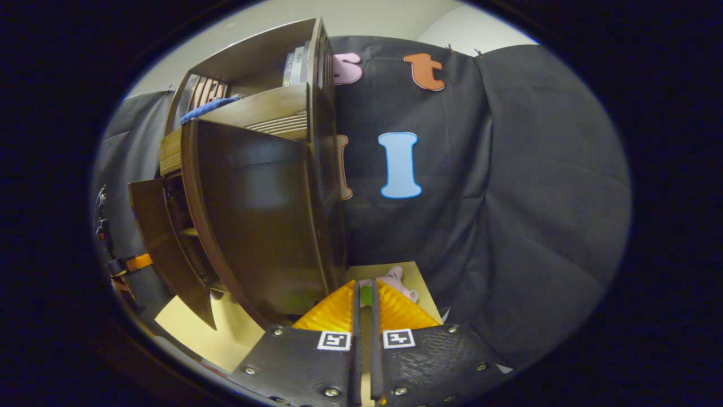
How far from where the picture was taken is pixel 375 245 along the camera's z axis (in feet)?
2.660

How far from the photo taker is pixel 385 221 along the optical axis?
0.771m

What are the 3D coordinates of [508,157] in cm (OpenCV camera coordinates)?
(63.8, -24.7, 56.2)

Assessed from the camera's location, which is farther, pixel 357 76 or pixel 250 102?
pixel 357 76

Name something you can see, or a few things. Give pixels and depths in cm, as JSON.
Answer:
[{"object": "pink plush toy", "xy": [398, 280], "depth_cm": 60.8}]

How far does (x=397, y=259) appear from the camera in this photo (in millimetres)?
845

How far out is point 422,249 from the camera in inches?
32.72

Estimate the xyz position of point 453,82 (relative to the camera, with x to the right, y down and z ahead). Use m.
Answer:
(0.433, -0.672, 0.567)

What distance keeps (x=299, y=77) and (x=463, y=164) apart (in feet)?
2.410

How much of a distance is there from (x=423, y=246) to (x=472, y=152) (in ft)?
1.830

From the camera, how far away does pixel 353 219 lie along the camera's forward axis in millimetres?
761

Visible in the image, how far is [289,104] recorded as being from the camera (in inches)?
10.72

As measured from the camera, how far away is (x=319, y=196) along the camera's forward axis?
0.367 metres

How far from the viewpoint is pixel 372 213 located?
29.82 inches

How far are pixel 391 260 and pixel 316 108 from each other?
31.05 inches

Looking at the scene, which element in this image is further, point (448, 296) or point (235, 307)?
point (448, 296)

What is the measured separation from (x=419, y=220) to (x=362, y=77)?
75.9cm

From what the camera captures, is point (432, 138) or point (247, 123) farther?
point (432, 138)
